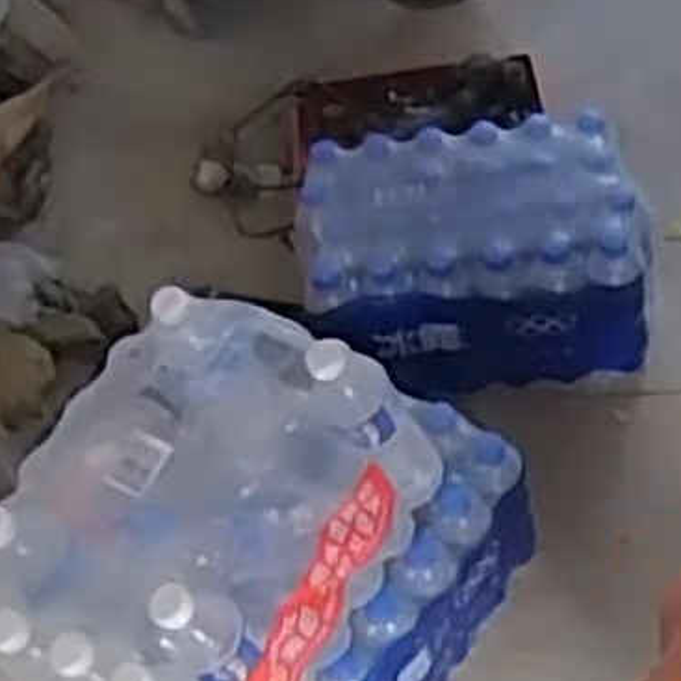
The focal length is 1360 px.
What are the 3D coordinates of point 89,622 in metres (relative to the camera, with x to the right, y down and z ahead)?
(-0.199, 0.226, 1.128)

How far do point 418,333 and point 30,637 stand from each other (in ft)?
1.890

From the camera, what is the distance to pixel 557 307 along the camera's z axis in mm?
1455

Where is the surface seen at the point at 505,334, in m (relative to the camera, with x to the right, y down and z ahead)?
(0.183, -0.006, 1.494)

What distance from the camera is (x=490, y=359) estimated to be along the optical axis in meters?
1.519

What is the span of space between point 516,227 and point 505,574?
0.366 m

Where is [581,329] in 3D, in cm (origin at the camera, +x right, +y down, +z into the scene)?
(26.5, -1.2, 148.1)

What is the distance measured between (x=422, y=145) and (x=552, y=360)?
28.3 centimetres

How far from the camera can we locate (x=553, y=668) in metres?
1.414

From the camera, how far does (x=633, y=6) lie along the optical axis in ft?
6.302

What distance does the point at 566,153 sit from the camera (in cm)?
148.4

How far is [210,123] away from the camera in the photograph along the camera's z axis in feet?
6.594

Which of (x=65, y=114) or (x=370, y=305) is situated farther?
(x=65, y=114)

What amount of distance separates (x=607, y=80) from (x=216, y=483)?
947 mm

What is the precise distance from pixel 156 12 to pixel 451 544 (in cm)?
110.7

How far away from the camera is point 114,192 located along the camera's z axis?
71.44 inches

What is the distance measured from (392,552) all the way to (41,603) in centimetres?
30.6

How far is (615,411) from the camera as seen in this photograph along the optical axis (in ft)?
4.935

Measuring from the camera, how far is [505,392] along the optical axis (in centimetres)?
154.3
